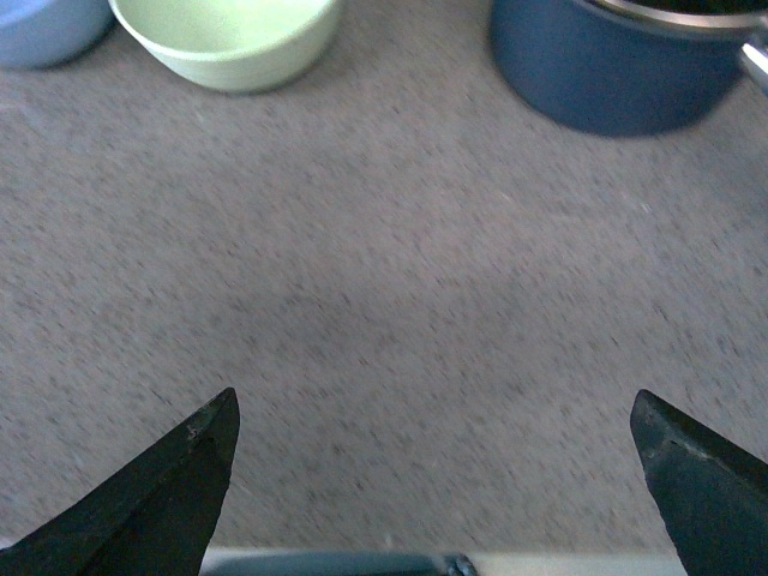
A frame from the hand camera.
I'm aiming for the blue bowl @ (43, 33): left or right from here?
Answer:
left
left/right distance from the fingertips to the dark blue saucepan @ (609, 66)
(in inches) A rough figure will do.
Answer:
right: 4 in
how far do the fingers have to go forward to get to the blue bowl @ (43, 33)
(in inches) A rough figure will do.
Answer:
approximately 9 in
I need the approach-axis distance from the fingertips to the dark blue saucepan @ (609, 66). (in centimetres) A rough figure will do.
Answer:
approximately 19 cm
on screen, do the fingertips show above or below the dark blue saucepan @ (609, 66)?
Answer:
below
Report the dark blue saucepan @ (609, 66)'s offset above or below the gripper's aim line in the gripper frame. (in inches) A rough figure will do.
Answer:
up: 2 in
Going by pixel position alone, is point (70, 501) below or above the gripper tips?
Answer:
below
